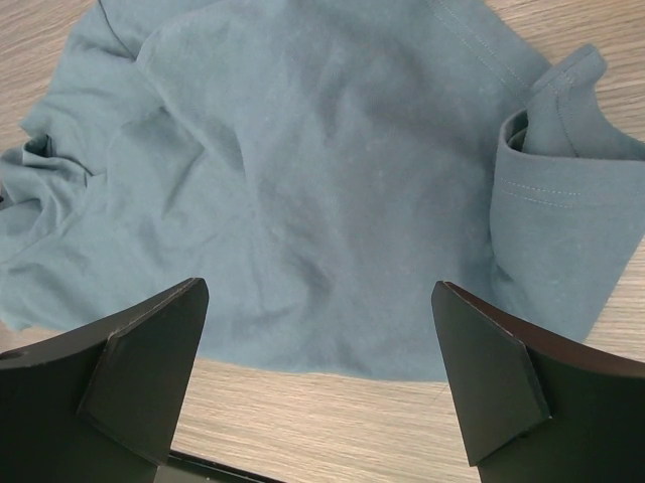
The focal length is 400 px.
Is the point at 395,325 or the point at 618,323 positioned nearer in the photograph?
the point at 618,323

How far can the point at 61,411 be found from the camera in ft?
0.225

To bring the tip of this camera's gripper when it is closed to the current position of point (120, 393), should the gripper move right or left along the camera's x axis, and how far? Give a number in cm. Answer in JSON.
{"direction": "left", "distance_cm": 4.3}

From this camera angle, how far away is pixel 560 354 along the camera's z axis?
0.078 metres

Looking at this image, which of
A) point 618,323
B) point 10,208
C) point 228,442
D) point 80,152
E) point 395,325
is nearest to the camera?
point 618,323

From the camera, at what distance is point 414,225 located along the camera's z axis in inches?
10.17

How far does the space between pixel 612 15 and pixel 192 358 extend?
0.258m

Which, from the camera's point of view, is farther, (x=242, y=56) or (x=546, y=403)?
(x=242, y=56)

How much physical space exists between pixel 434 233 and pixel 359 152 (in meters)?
0.074

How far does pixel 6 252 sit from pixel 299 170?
1.260 ft

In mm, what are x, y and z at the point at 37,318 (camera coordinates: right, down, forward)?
(-334, 91, 456)

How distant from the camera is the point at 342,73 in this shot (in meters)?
0.266

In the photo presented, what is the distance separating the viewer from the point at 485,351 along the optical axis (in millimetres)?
102

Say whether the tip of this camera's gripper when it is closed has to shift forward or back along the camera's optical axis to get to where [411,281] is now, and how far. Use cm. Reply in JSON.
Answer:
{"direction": "forward", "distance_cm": 11.5}

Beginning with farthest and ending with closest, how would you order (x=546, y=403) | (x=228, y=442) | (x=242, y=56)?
(x=228, y=442), (x=242, y=56), (x=546, y=403)

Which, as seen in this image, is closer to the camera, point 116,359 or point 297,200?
point 116,359

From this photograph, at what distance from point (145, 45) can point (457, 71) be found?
259 millimetres

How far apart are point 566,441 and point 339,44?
10.20 inches

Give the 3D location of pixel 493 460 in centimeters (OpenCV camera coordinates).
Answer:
(4.2, 5.5, 9.7)

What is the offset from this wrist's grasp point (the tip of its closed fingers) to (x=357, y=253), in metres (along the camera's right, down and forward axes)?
(0.026, -0.010, 0.129)

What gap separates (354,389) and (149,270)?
0.218 m

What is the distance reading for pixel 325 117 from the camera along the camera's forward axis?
0.275 m

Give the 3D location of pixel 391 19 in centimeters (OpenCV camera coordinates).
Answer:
(4.3, -14.0, 24.7)

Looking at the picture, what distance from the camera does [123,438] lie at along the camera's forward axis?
9.0cm

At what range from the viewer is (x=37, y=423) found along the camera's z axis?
0.063 m

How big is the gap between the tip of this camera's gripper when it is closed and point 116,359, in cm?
7.7

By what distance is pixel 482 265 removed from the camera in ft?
0.798
